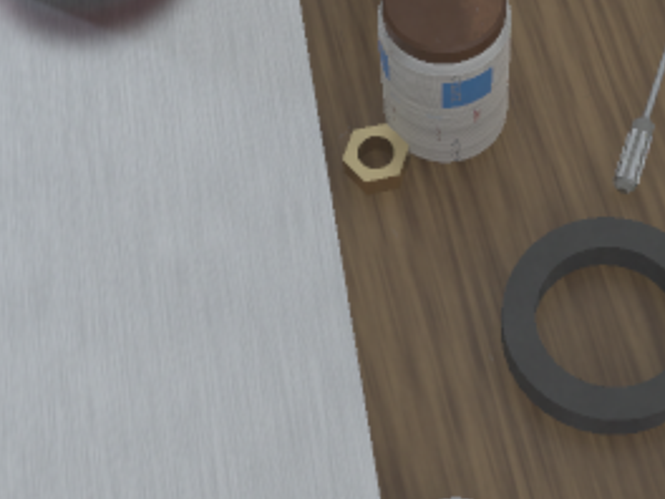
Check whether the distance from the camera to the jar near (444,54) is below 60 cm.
no

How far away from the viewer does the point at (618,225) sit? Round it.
89 cm

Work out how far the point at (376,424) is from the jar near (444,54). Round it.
19 cm

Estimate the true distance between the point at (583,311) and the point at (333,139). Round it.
17 cm

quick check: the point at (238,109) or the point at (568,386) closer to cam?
the point at (238,109)

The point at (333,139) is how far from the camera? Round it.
95 cm

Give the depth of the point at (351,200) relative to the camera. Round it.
93 cm

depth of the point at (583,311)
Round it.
90 cm

